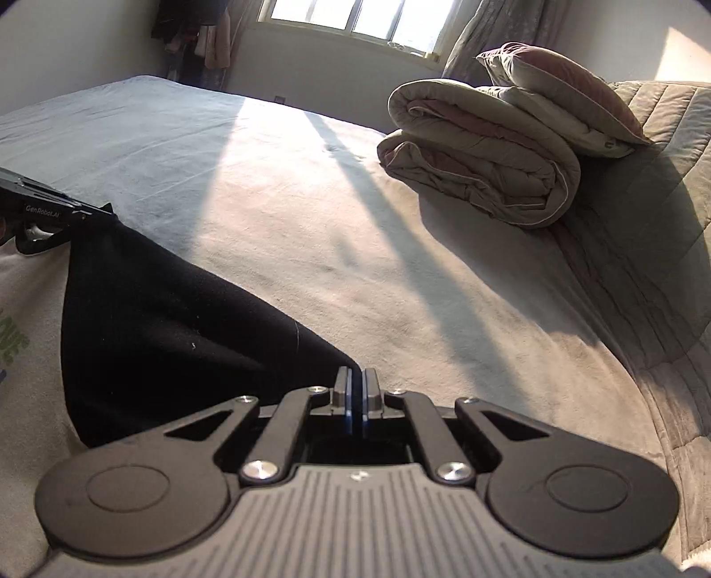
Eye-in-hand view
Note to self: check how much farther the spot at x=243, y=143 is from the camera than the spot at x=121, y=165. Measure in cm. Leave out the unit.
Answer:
22.0
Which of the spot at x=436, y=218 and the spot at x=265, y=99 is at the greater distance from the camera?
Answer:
spot at x=265, y=99
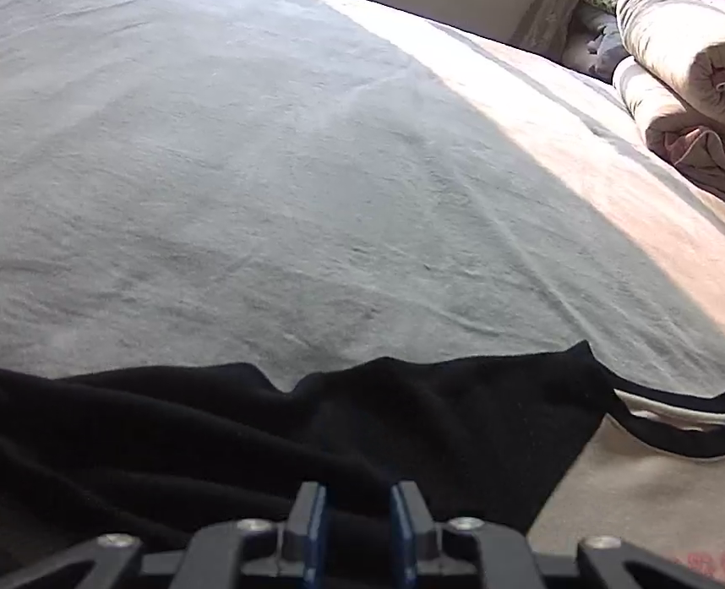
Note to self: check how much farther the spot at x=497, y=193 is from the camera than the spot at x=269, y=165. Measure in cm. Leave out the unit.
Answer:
9.0
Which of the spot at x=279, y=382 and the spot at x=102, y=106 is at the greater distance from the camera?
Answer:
spot at x=102, y=106
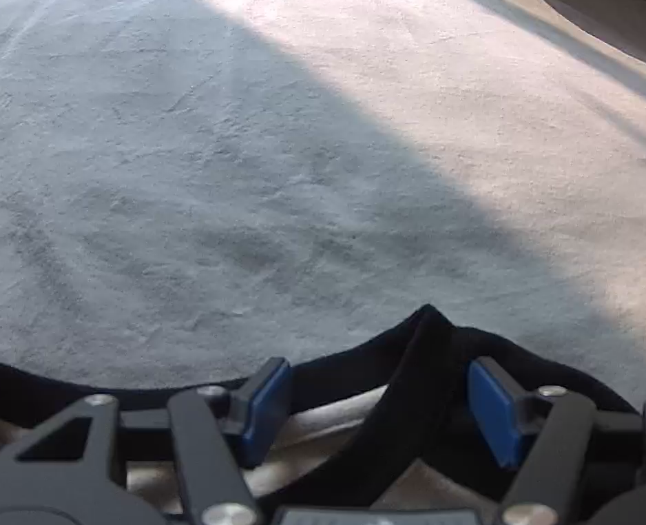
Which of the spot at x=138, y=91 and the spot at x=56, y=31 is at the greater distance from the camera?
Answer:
spot at x=56, y=31
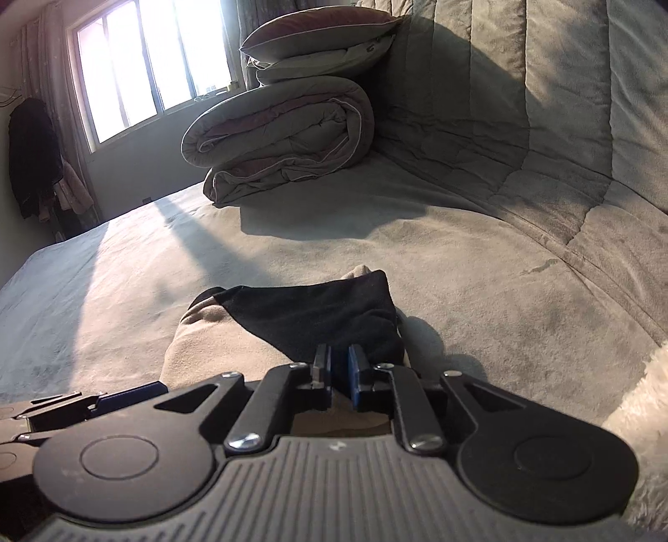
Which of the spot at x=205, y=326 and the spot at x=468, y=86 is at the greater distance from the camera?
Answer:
spot at x=468, y=86
